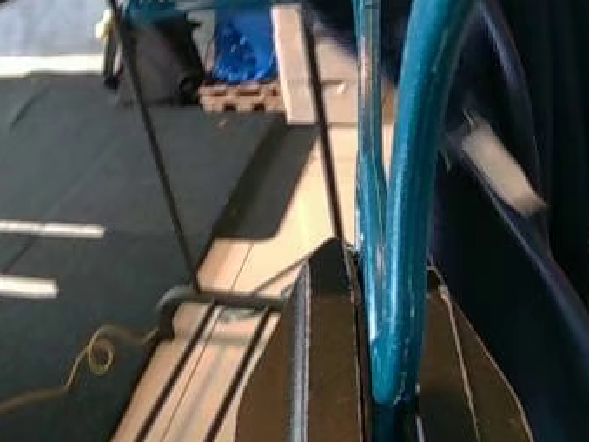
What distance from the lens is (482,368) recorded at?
0.240ft

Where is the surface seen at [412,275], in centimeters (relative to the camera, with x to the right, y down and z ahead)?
(1.2, 0.5, 7.3)

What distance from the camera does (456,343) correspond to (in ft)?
0.246

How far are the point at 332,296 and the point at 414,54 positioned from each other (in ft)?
0.101

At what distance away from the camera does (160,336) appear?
1.198m

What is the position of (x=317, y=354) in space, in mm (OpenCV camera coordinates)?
(3, 14, 76)

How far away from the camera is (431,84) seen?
2.49 inches

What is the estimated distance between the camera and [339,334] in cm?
7.7

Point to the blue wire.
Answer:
(374, 270)

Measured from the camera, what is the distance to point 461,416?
7.0 cm

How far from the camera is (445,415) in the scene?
0.229 ft

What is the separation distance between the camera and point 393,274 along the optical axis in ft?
0.240
